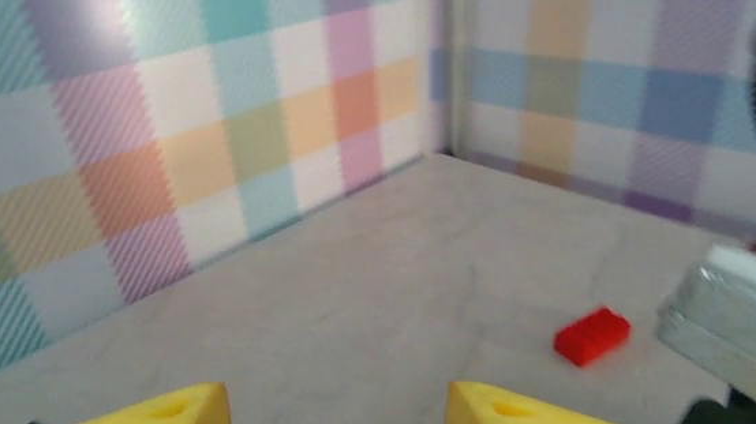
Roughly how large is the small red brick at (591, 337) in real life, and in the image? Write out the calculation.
True span ≈ 7.0 cm
Edges: (560, 356), (625, 318)
Span in the image = √((625 - 560)² + (356 - 318)²) = 75 px
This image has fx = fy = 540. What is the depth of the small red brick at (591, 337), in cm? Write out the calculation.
Distance = focal length × true span / span in the image = 540 × 7.0 / 75 = 50.4 cm
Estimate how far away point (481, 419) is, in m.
0.075
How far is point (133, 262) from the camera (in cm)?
61.7
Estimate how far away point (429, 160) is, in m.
0.889
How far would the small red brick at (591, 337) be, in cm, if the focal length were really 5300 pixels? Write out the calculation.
Distance = focal length × true span / span in the image = 5300 × 7.0 / 75 = 494.7 cm
